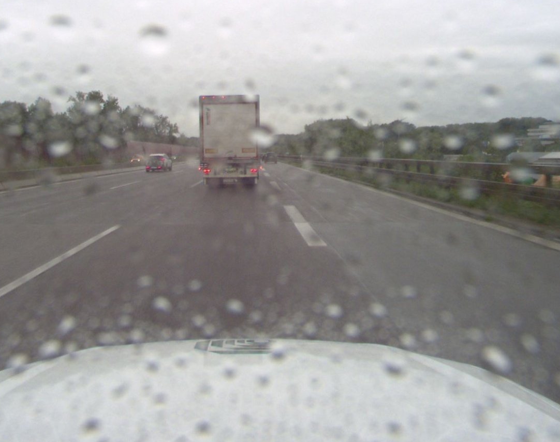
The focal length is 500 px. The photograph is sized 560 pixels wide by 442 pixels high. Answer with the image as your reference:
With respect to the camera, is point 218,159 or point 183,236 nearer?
point 183,236

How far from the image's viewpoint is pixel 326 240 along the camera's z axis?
873 centimetres

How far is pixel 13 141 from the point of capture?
210 ft

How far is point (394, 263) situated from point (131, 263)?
11.8ft

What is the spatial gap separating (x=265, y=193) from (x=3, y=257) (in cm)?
1385

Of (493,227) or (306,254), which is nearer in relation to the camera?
(306,254)

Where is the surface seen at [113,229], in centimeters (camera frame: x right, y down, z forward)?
(-339, 15, 994)

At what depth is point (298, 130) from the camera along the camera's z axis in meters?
20.3

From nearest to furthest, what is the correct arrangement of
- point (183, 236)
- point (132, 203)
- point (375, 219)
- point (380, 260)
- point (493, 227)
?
point (380, 260) < point (183, 236) < point (493, 227) < point (375, 219) < point (132, 203)

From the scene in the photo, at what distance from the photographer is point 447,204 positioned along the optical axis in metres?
14.0

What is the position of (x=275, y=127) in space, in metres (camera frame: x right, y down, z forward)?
(-0.27, -3.83, 20.39)

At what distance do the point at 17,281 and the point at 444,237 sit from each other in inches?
268

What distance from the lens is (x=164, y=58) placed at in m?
19.1

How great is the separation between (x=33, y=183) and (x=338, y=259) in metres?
21.6

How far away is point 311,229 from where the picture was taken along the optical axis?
9940 mm

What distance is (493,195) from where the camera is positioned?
13516 millimetres

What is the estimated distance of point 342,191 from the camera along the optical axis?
1913cm

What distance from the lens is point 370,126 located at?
58676 millimetres

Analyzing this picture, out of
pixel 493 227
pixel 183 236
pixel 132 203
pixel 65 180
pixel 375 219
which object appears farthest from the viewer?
pixel 65 180

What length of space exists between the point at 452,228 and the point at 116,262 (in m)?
6.28

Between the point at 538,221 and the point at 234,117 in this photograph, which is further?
the point at 234,117

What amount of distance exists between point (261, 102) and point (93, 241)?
12958mm

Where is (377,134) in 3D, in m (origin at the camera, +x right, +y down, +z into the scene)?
(12.99, -11.97, 69.84)
